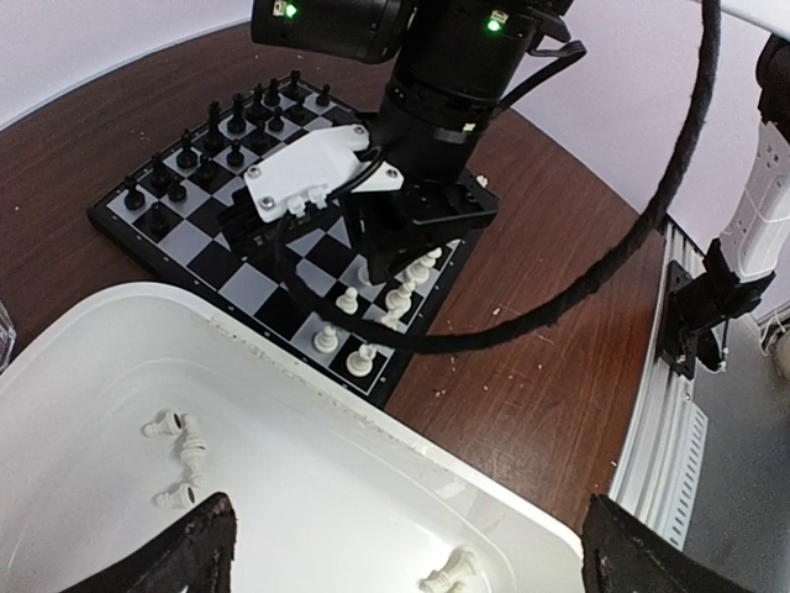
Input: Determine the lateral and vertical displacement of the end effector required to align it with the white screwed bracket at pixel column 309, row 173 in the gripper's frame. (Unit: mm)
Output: left: 51 / up: 67
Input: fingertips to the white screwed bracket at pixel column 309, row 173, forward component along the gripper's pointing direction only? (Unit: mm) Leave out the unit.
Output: 141
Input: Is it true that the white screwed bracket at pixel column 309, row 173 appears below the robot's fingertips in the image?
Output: no
